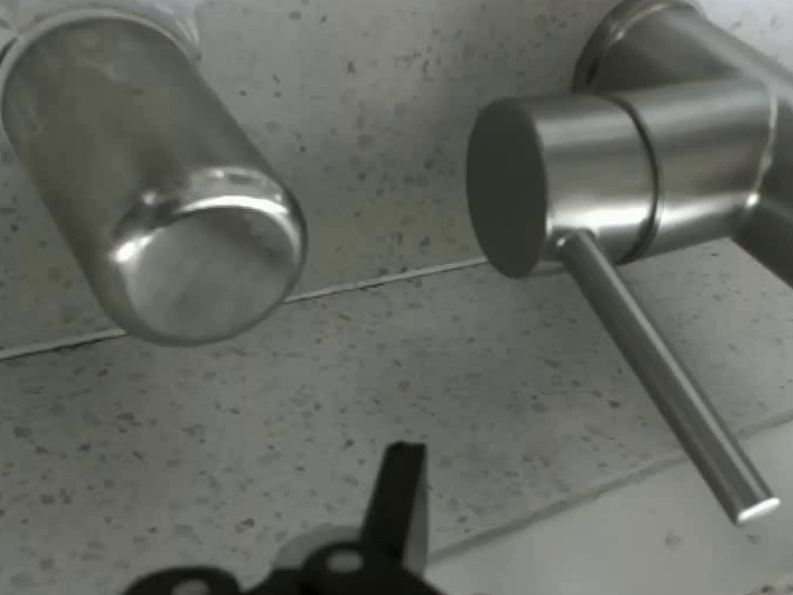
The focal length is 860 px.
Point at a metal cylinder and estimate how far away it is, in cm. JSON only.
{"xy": [173, 208], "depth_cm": 15.2}
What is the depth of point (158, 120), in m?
0.162
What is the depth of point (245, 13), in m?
0.202
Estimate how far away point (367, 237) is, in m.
0.267
